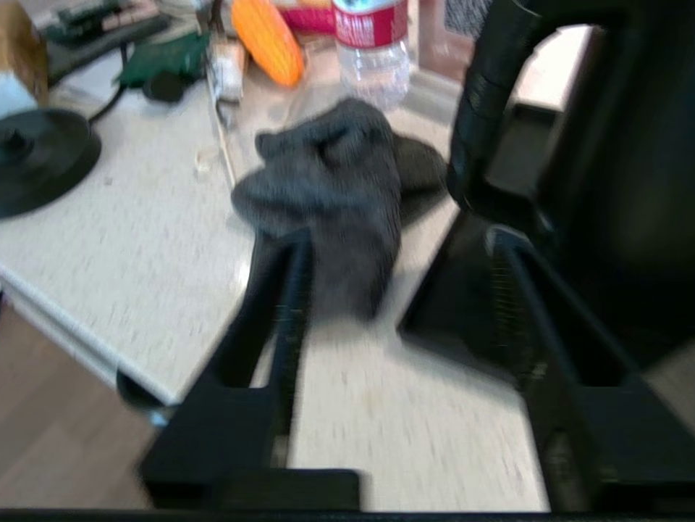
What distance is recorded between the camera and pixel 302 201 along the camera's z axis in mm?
333

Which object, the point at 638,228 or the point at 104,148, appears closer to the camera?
the point at 638,228

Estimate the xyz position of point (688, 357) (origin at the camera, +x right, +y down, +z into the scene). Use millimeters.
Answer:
(191, 54, 255)

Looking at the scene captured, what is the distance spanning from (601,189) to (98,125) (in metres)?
0.45

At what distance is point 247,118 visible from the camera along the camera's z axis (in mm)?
444

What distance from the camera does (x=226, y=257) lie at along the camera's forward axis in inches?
13.55

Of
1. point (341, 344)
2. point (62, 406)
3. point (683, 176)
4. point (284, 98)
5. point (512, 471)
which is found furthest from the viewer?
point (62, 406)

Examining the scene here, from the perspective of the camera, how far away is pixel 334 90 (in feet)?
1.50

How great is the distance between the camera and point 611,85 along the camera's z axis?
0.636 feet

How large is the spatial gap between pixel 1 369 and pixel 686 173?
1666 millimetres

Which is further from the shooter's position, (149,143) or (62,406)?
(62,406)

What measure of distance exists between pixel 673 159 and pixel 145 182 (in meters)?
0.38

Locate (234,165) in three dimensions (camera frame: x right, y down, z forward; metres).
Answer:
(-0.095, -0.081, 0.404)

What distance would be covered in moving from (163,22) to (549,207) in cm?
52.1

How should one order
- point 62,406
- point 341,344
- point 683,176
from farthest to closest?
point 62,406, point 341,344, point 683,176

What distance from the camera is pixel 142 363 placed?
11.74 inches

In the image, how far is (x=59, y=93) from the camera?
50.8 cm

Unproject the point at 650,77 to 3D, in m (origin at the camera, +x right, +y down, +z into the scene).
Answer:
(0.119, -0.072, 0.180)

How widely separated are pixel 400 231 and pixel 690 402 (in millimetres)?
198

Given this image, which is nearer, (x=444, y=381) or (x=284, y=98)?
(x=444, y=381)

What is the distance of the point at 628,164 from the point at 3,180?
0.46 metres

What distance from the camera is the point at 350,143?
1.047 feet

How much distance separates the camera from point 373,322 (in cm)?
30.0
